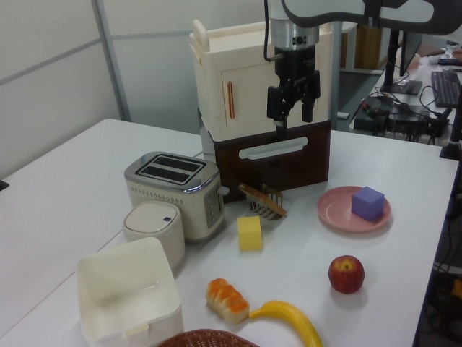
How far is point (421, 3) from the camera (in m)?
0.56
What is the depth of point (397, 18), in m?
0.59
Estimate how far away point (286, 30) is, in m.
0.77
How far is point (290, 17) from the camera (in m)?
0.67
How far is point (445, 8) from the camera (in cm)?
55.6
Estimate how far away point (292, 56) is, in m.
0.79
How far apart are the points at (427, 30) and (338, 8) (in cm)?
12.2
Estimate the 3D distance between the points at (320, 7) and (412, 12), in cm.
12.4
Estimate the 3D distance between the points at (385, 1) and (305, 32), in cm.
19.8
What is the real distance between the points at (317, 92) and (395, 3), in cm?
33.0
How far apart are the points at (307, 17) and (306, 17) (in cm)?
0.2
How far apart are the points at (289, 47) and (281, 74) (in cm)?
5.2
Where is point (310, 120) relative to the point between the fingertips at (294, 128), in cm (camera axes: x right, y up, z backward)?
3.4, 1.9, -2.1
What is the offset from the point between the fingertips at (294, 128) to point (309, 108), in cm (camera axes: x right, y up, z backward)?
3.1, 4.2, -0.9
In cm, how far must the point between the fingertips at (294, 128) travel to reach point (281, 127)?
6.0
